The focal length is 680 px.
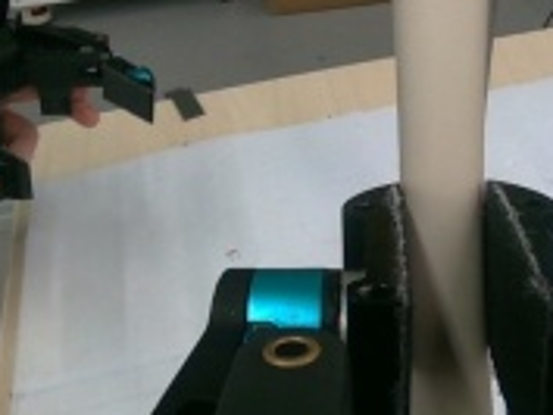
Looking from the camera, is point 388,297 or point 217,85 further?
point 217,85

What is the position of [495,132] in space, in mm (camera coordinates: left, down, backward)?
(-183, -63, -549)

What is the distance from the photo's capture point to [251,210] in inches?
20.38

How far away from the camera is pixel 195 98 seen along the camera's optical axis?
2.161ft

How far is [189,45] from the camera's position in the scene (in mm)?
1886

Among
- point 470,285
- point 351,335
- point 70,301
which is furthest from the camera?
point 70,301

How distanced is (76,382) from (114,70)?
7.43 inches

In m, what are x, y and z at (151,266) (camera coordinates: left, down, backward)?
(0.085, 0.042, -0.491)

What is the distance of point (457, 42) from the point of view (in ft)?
0.302

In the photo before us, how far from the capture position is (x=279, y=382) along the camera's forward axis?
6.3cm

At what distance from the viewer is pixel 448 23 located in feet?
0.300

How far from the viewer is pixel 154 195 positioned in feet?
1.787

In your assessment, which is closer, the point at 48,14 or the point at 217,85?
the point at 217,85

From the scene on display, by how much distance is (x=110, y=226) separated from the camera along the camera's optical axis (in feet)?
1.726

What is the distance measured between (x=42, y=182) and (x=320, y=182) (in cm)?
22.3

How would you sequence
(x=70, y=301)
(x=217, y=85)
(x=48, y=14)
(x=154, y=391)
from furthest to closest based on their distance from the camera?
(x=48, y=14), (x=217, y=85), (x=70, y=301), (x=154, y=391)

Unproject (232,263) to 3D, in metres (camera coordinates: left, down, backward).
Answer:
(0.029, 0.039, -0.483)

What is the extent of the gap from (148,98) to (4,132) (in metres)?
0.089

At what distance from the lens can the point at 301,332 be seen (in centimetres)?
7.1

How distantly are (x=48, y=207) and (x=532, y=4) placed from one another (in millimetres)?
1737

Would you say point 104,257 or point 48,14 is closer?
point 104,257

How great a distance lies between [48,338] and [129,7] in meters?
1.756
